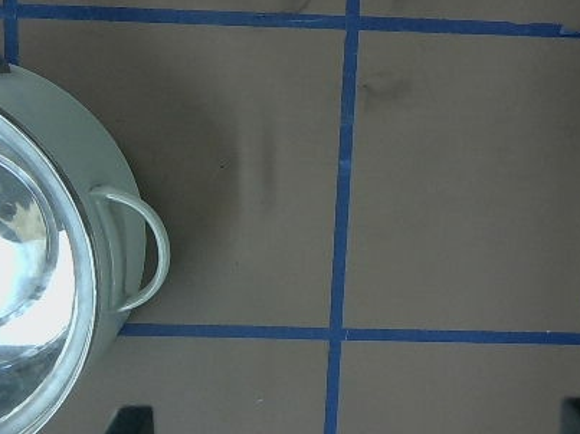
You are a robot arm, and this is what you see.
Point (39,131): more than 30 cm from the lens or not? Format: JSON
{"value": true}
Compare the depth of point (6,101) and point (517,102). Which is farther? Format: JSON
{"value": "point (517,102)"}
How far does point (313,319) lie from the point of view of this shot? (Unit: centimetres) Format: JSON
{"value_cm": 52.3}
